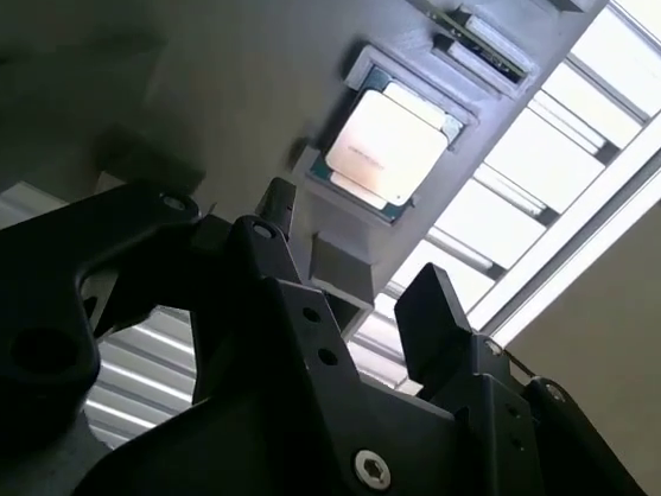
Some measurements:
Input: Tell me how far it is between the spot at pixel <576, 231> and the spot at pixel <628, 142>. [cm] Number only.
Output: 5.0
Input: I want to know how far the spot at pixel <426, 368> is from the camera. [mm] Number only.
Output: 128
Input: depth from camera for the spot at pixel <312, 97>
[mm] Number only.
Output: 205
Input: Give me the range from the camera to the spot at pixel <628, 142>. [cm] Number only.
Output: 21.9
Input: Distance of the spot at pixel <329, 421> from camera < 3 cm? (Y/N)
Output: N
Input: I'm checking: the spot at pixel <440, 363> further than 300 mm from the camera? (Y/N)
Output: N
